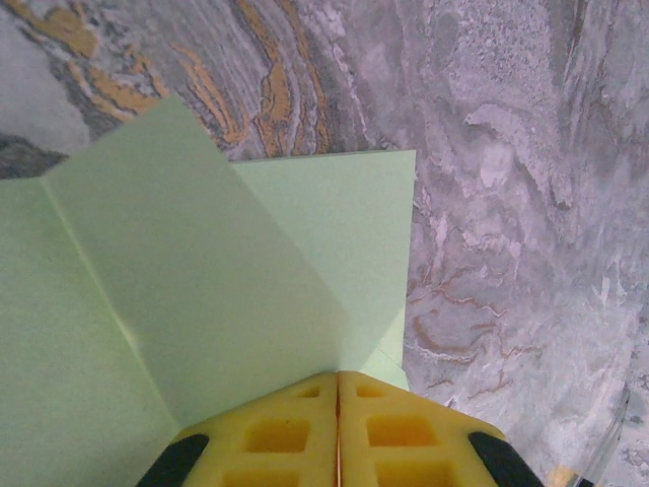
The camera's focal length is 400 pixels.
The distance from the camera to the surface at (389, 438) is 3 in.
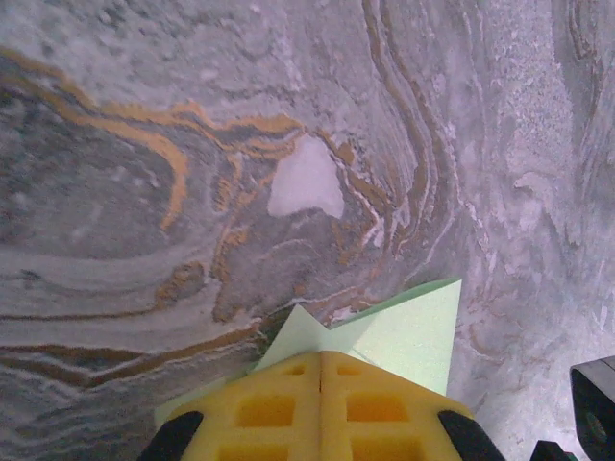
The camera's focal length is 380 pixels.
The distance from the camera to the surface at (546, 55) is 6 in.
